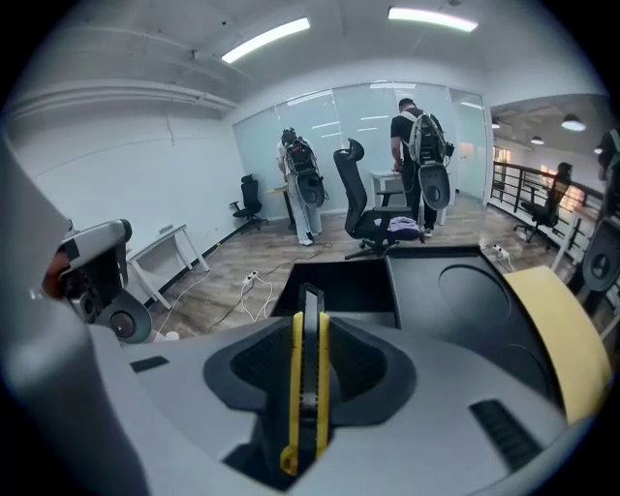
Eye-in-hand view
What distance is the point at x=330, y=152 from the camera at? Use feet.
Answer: Looking through the camera, the point at x=330, y=152 is about 7.8 feet away.
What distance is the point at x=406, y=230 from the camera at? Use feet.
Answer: Looking through the camera, the point at x=406, y=230 is about 2.9 feet away.
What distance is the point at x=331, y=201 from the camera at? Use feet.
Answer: Looking through the camera, the point at x=331, y=201 is about 9.3 feet away.
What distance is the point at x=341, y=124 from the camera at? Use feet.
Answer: Looking through the camera, the point at x=341, y=124 is about 6.8 feet away.
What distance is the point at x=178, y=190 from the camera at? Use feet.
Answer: Looking through the camera, the point at x=178, y=190 is about 6.0 feet away.
